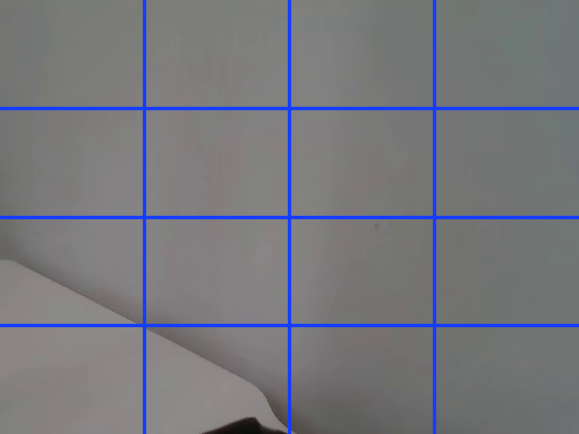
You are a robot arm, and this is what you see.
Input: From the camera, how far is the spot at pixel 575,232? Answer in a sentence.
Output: The photo places the spot at pixel 575,232 at a depth of 34.5 cm.
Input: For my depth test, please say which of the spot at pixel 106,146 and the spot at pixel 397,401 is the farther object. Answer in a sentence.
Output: Given the spot at pixel 106,146 and the spot at pixel 397,401, the farther one from the lens is the spot at pixel 106,146.
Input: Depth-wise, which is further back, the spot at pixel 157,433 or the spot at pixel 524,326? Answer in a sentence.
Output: Of the spot at pixel 157,433 and the spot at pixel 524,326, the one farther from the camera is the spot at pixel 157,433.
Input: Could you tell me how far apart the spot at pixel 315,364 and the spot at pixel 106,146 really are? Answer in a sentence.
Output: The distance from the spot at pixel 315,364 to the spot at pixel 106,146 is 26.6 cm.
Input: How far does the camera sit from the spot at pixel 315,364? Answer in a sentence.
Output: Relative to the camera, the spot at pixel 315,364 sits at a depth of 48.5 cm.
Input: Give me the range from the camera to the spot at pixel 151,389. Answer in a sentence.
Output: The spot at pixel 151,389 is at a depth of 50.1 cm.
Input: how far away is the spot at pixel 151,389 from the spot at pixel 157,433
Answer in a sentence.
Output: Going straight from the spot at pixel 157,433 to the spot at pixel 151,389 covers 5.5 cm.
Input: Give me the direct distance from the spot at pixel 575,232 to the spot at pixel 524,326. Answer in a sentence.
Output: Measured in 3D, the distance from the spot at pixel 575,232 to the spot at pixel 524,326 is 6.5 cm.
